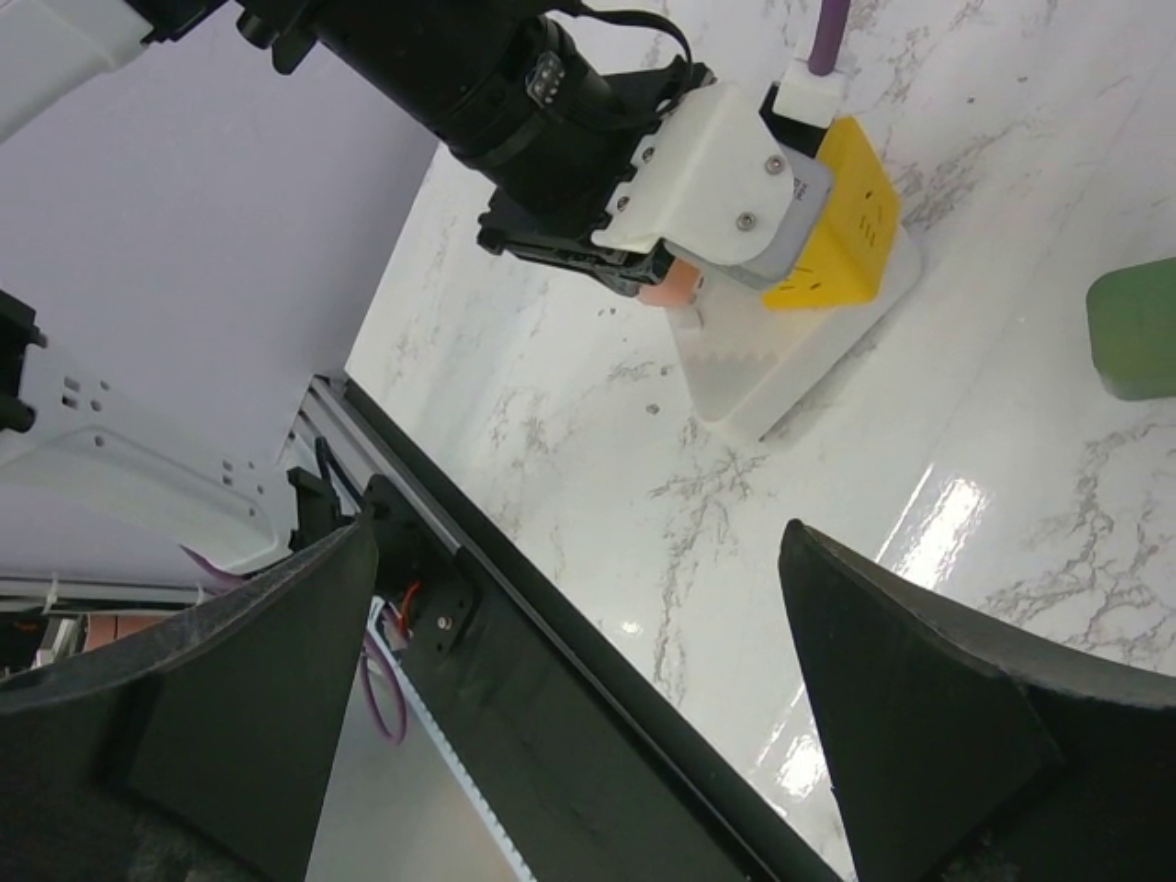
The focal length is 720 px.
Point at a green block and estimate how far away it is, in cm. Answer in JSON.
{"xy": [1140, 331], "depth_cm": 26.6}
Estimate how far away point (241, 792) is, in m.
0.093
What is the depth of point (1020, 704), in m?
0.067
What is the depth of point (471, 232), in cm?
65.3
